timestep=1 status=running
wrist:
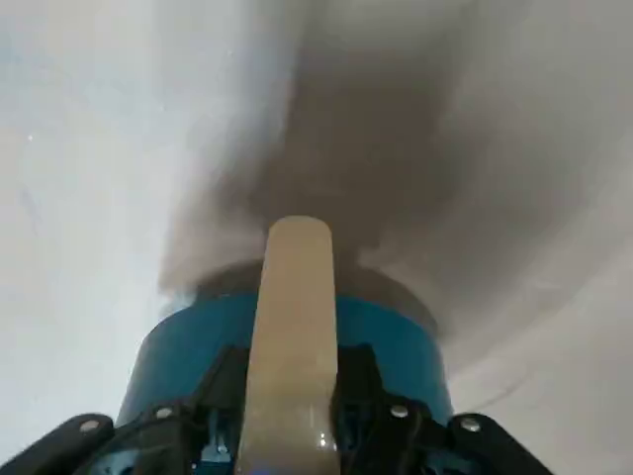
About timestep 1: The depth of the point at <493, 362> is 12.9 inches.
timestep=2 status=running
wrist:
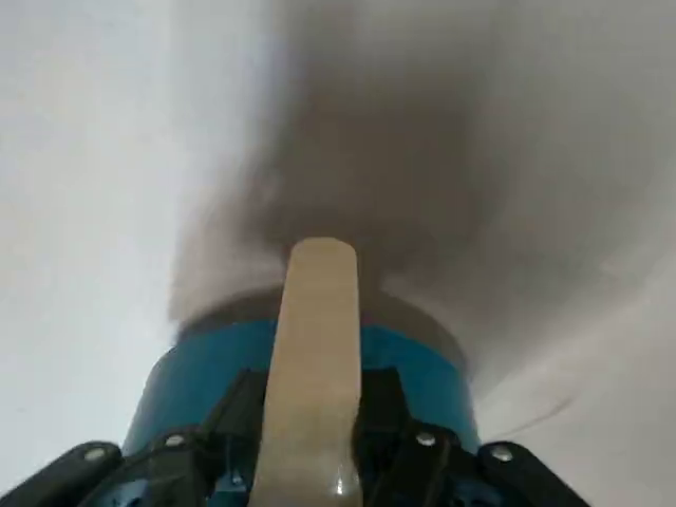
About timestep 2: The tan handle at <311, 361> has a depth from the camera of 5.0 inches.
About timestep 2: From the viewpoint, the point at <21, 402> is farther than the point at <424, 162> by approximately 6.0 inches.
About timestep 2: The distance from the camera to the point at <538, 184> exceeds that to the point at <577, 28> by 1.8 inches.
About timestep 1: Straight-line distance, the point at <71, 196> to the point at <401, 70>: 7.2 inches.
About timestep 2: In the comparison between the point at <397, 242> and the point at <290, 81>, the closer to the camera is the point at <290, 81>.
